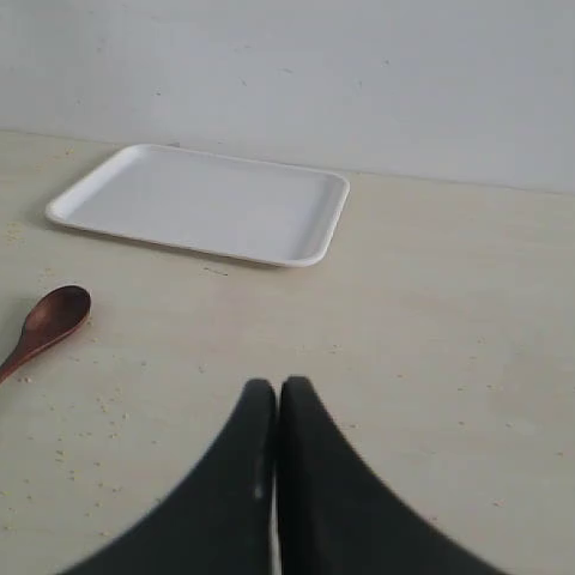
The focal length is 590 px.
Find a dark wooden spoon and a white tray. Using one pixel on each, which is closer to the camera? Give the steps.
Dark wooden spoon: at (5, 364), depth: about 37.3 cm
White tray: at (209, 201), depth: about 58.9 cm
Depths: 37.3 < 58.9
Answer: dark wooden spoon
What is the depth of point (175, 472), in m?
0.33
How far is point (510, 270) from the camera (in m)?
0.51
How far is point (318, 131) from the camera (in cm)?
64.7
